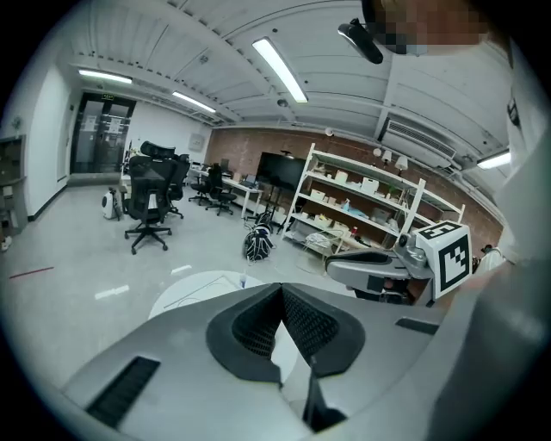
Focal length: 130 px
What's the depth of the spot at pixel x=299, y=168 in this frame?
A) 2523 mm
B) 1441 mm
A
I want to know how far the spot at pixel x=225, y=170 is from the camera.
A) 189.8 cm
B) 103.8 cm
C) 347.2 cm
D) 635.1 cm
C
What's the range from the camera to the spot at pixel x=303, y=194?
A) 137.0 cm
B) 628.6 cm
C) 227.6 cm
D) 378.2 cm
C
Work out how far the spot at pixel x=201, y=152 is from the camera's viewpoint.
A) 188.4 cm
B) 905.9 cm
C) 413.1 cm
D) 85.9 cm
C
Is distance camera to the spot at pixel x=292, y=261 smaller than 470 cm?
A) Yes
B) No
A
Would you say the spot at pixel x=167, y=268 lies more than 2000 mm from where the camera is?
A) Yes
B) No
B
